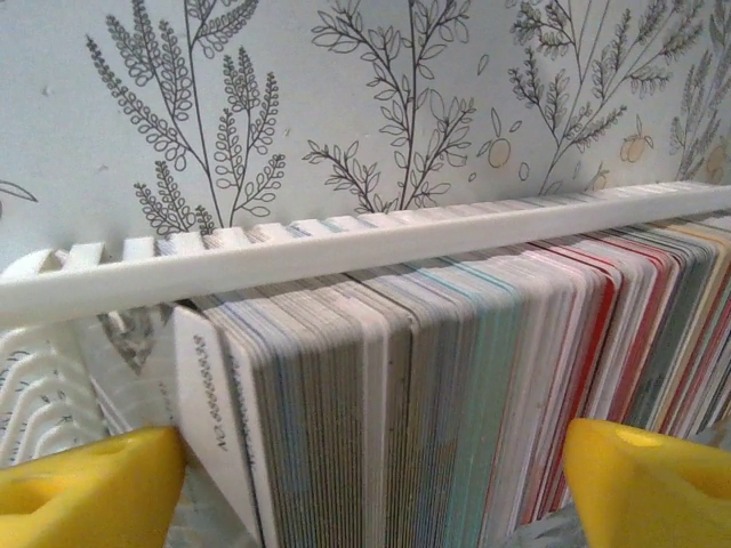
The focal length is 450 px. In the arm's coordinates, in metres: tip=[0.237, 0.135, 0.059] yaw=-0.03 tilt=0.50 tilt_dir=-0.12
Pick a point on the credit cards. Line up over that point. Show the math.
Credit cards: at (457, 388)
Going straight down, the gripper lands at: (374, 443)
Error right in the picture ≈ 0.015 m
Error up in the picture ≈ 0.014 m
Picture right, in the arm's axes = (cos(yaw), sin(yaw)) = (cos(-0.03), sin(-0.03)) = (1.000, -0.030)
Picture up, in the arm's axes = (-sin(yaw), cos(yaw)) = (0.030, 1.000)
Move = error right × picture right + error up × picture up = 0.015 × (1.000, -0.030) + 0.014 × (0.030, 1.000) = (0.015, 0.014) m
New position = tip + move = (0.237, 0.135) + (0.015, 0.014) = (0.252, 0.149) m
Distance to move = √(0.015² + 0.014²) = 0.021 m
Already lined up (within 0.02 m)? 0.021 ≥ 0.02, so no
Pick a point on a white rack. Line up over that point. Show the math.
White rack: at (343, 257)
Going straight down, the gripper lands at: (374, 443)
Error right in the picture ≈ 0.000 m
Error up in the picture ≈ 0.039 m
Picture right, in the arm's axes = (cos(yaw), sin(yaw)) = (cos(-0.03), sin(-0.03)) = (1.000, -0.030)
Picture up, in the arm's axes = (-sin(yaw), cos(yaw)) = (0.030, 1.000)
Move = error right × picture right + error up × picture up = 0.000 × (1.000, -0.030) + 0.039 × (0.030, 1.000) = (0.001, 0.039) m
New position = tip + move = (0.237, 0.135) + (0.001, 0.039) = (0.238, 0.174) m
Distance to move = √(0.001² + 0.039²) = 0.039 m
Already lined up (within 0.02 m)? 0.039 ≥ 0.02, so no
